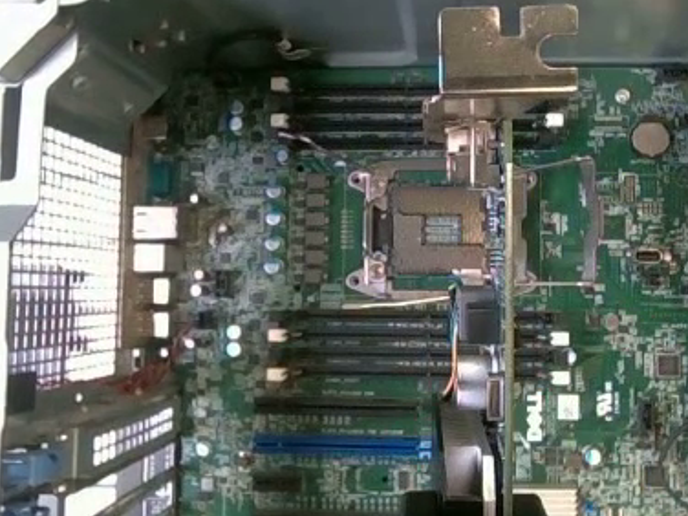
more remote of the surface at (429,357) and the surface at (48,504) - the surface at (429,357)
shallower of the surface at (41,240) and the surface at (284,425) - the surface at (41,240)
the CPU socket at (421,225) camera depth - 15.3 in
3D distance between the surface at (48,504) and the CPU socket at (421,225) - 8.5 in
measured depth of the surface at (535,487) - 14.3 in
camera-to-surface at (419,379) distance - 15.1 in
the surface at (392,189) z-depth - 15.4 in
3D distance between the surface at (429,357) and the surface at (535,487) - 3.4 in
